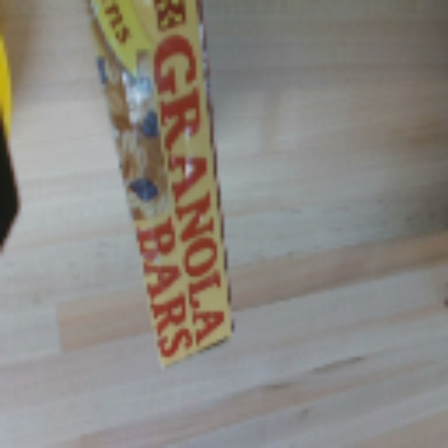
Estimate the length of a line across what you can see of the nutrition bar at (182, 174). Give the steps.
Physical span ≈ 3.3 cm
Edge pixels: (124, 182), (214, 171)
Span in the image = sqrt((214 - 124)^2 + (182 - 171)^2) = 91 px
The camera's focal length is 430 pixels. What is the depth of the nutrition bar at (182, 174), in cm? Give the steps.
Distance = focal length * physical span / span in the image = 430 * 3.3 / 91 = 15.6 cm
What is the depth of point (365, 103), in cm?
32.3
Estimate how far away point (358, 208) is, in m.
0.363
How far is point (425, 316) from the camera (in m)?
0.451
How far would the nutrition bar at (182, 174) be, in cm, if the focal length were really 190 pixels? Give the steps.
Distance = focal length * physical span / span in the image = 190 * 3.3 / 91 = 6.9 cm
